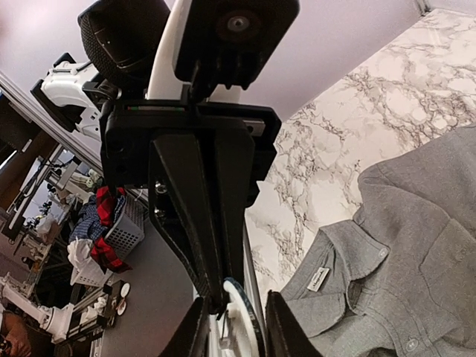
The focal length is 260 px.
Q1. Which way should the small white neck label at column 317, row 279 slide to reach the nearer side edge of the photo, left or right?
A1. right

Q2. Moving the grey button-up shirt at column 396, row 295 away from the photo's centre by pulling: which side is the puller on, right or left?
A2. right

